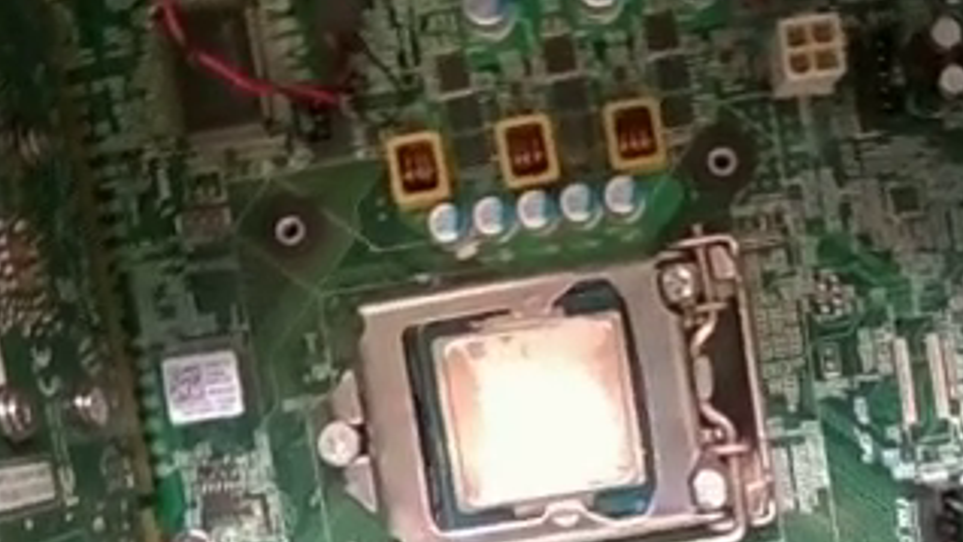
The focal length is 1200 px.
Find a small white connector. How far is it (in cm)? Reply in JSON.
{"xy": [810, 46], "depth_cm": 19.2}
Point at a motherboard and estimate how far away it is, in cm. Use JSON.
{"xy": [398, 177], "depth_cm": 19.9}
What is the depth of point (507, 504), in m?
0.205
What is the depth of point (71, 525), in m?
0.173
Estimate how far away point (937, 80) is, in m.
0.202
